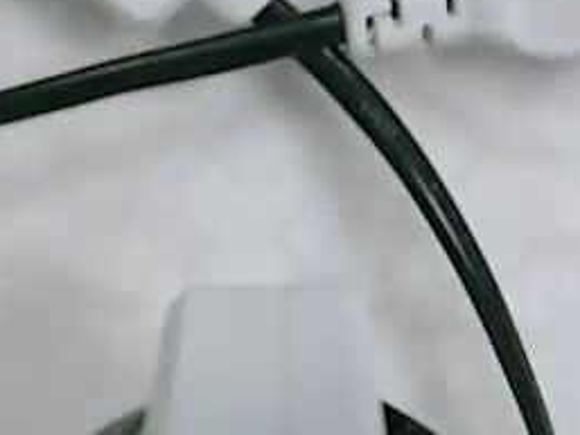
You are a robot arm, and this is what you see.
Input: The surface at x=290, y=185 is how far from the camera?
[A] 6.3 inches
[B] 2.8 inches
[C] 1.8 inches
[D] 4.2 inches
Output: [A]
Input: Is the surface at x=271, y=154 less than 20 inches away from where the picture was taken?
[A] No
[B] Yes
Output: [B]
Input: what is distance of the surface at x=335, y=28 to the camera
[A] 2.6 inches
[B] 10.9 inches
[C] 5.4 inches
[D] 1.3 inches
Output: [C]
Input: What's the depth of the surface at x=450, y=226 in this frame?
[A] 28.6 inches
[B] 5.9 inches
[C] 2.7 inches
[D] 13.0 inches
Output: [B]
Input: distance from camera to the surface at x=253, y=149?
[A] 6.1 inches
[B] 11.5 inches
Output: [A]
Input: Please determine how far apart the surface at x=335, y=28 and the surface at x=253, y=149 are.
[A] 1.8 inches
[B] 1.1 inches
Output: [B]
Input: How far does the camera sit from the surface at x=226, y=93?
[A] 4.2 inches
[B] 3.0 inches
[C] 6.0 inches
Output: [C]
